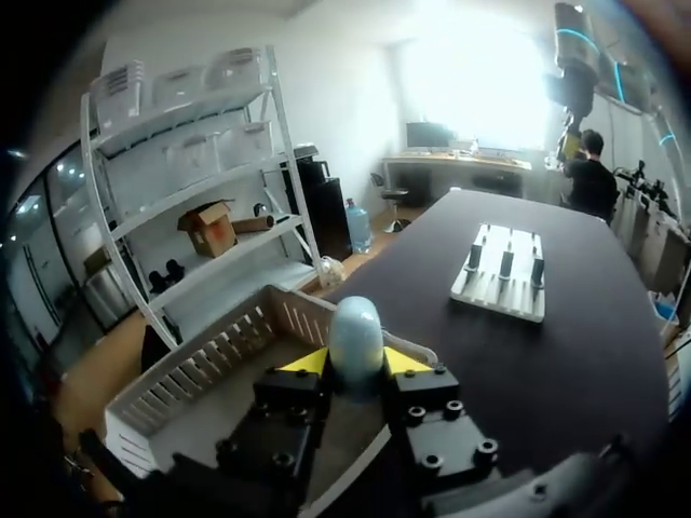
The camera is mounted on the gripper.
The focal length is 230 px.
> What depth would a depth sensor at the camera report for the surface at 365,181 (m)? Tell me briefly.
Maybe 2.5 meters.
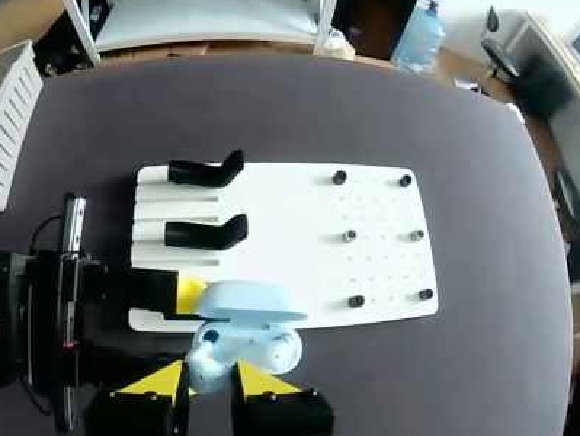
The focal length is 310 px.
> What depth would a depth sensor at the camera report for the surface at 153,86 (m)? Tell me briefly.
Maybe 0.3 meters.
